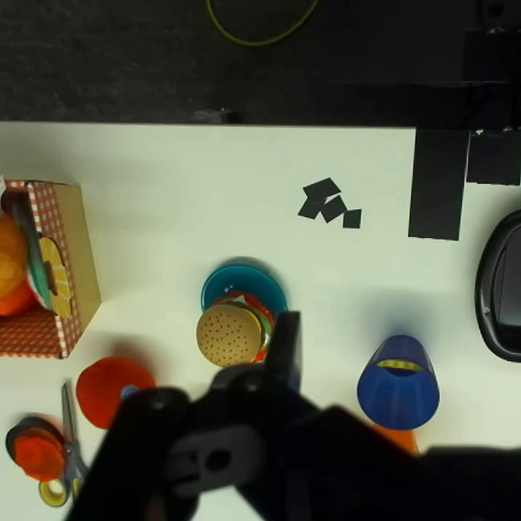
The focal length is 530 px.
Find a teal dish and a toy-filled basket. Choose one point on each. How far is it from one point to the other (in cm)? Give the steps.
Teal dish: at (247, 279), depth ~ 58.0 cm
Toy-filled basket: at (81, 253), depth ~ 58.8 cm
Difference in the image plane ~ 18.7 cm
Depth difference = 58.8 - 58.0 = 0.8 cm
Total distance = sqrt(difference in the image plane**2 + depth difference**2) = sqrt(18.7**2 + 0.8**2) = 18.7 cm
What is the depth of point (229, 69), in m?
1.304
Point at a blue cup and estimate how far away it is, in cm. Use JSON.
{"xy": [399, 398], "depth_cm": 55.1}
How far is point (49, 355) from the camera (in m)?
0.550
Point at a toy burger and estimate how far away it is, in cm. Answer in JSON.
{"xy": [229, 336], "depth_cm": 54.1}
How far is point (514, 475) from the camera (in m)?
0.090
